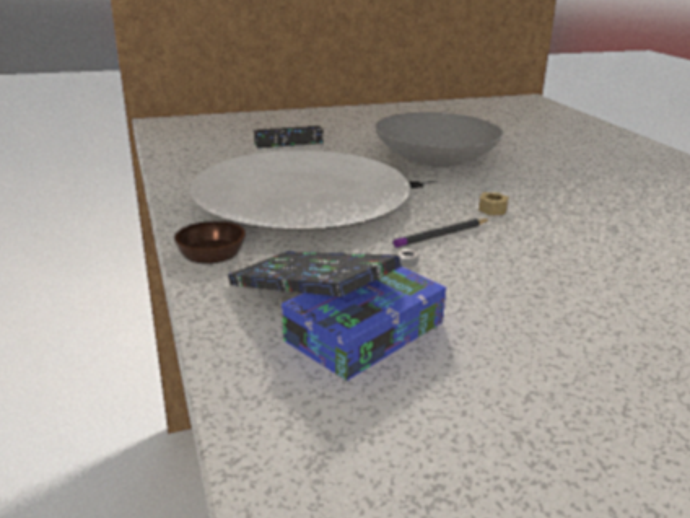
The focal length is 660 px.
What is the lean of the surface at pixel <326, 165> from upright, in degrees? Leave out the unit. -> 69
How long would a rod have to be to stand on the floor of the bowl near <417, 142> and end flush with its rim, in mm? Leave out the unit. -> 44
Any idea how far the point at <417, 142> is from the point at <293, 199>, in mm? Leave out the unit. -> 274
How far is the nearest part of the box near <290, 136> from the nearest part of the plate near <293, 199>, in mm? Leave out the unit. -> 76
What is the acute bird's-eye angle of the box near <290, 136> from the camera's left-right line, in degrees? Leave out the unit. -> 18
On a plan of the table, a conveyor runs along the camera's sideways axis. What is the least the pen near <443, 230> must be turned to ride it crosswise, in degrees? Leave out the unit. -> 59
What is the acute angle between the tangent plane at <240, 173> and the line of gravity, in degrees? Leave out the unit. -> 68
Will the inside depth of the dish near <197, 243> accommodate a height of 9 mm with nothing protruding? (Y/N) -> Y
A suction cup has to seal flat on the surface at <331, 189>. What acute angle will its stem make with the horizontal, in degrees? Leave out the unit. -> 90
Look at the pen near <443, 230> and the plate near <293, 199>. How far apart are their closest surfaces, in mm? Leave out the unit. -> 38
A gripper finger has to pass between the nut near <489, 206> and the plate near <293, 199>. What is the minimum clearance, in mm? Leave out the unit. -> 83
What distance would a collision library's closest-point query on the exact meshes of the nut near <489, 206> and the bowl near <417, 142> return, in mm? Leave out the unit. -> 90
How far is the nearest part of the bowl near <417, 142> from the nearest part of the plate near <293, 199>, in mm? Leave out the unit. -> 32
